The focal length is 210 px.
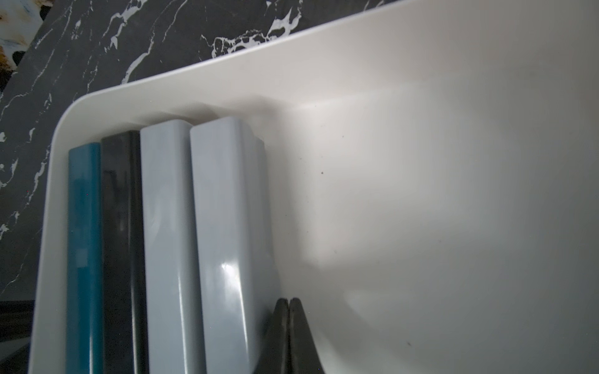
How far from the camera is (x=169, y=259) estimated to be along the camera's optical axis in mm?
98

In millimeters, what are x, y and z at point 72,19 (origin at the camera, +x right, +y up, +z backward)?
(-211, 151, -201)

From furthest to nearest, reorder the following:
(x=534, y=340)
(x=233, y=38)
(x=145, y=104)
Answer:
1. (x=233, y=38)
2. (x=145, y=104)
3. (x=534, y=340)

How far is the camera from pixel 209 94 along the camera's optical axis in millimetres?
114

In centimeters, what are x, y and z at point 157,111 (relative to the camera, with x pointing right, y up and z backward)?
(-8.0, 4.3, -12.4)

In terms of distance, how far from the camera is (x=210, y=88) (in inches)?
4.35

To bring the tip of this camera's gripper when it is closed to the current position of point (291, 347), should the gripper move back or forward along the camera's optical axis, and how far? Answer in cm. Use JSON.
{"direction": "back", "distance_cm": 2.8}

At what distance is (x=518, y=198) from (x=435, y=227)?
0.04m

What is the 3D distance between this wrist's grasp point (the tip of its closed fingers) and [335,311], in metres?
0.03

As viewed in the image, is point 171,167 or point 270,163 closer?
point 171,167

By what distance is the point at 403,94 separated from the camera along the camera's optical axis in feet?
0.35

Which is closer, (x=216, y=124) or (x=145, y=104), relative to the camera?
(x=216, y=124)

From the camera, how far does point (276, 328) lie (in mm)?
74

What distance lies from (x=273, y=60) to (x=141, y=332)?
13.3 centimetres

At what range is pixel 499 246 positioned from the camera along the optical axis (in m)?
0.09

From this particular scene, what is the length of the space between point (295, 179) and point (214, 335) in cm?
7.7

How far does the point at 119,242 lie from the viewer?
0.347ft

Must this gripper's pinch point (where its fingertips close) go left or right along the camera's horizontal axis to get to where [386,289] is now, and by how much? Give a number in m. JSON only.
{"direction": "right", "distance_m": 0.044}

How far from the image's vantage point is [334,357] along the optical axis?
0.10 metres

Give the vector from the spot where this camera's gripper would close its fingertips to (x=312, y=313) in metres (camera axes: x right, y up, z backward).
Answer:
(0.009, -0.010, -0.014)

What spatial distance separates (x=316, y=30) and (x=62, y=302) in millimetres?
177

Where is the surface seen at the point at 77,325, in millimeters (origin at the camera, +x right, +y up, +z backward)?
(-110, -65, -107)

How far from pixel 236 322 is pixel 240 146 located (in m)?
0.07

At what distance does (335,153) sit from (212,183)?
0.210ft

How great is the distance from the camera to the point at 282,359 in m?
0.06

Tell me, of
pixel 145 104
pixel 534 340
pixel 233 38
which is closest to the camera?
pixel 534 340
